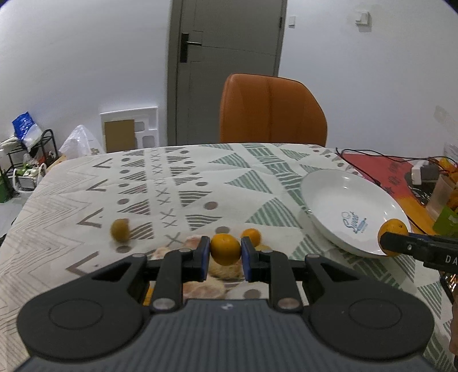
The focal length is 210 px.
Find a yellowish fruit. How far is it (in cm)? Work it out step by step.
Location: (225, 247)
Opposite edges: (225, 233), (225, 265)
Size in pixels = 265 - 233 = 32 px
True size: about 2.2 cm
Distance from the camera = focal length * true size / size in pixels = 210 * 2.2 / 32 = 14.4 cm
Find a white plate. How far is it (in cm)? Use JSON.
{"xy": [349, 208], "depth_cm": 32.4}
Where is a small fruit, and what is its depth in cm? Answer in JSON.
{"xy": [120, 230], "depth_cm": 22.4}
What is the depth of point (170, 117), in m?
1.54
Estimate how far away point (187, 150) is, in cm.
44.5
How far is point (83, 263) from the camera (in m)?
0.19
